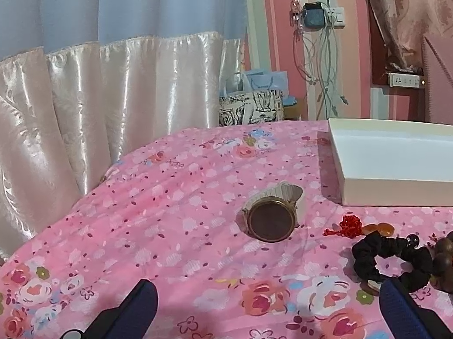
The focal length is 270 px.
Depth to the red-knot pendant @ 348,227, please. Give it in cm. Answer: It's 23.9 cm away.
is the watch @ 272,219 over 3.8 cm wide Answer: yes
Measure the straight-line distance from the black scrunchie @ 391,262 to the watch @ 272,219. Give it in cm. Answer: About 11.2 cm apart.
What's the depth to the black scrunchie @ 391,262, in cm? Answer: Estimated at 20.6 cm.
The patterned bag @ 252,108 and the empty white tray @ 441,195: which of them is farther from the lens? Answer: The patterned bag, it's more distant.
